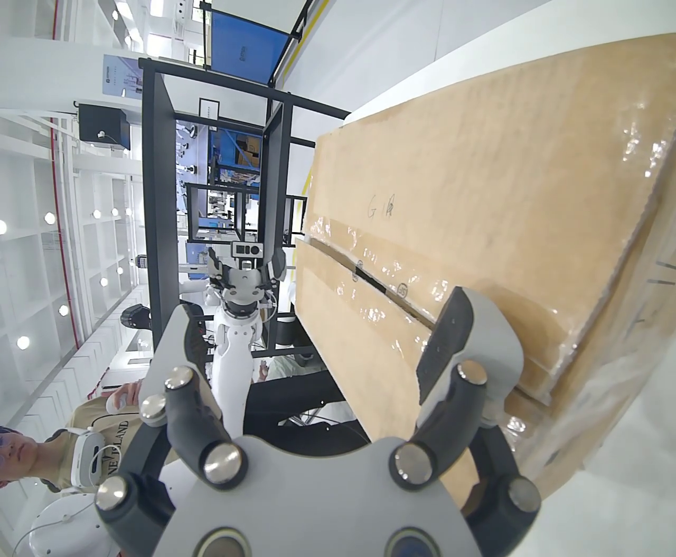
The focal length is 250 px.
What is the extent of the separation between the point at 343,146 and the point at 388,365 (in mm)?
194

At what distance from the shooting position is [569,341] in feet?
0.260

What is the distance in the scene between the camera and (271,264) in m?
0.453

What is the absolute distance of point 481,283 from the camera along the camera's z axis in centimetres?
10.1

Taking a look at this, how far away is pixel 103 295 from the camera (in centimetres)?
486.8

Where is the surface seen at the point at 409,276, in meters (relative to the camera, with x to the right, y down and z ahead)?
(0.046, -0.003, 0.144)

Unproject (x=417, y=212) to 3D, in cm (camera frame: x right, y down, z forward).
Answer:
(4.9, -3.8, 13.7)

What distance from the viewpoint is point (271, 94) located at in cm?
65.2

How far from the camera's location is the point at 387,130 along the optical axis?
16.7 centimetres

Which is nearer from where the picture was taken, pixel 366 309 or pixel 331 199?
pixel 366 309

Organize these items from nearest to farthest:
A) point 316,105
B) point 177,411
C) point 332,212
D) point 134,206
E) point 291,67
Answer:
point 177,411
point 332,212
point 316,105
point 291,67
point 134,206

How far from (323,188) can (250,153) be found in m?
3.892

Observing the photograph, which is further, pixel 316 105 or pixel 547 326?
pixel 316 105

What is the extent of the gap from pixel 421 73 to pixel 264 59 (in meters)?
4.021

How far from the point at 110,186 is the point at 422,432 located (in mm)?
6435

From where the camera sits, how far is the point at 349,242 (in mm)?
213

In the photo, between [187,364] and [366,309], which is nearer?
[187,364]

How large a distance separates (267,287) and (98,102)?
4200 mm

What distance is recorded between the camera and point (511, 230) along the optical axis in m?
0.089

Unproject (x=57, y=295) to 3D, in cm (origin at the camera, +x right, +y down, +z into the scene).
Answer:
(-454.7, 18.7, 415.2)

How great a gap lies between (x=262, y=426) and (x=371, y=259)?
998mm

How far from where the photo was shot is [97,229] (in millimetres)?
4675

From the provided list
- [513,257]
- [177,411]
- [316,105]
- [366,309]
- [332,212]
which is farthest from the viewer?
[316,105]
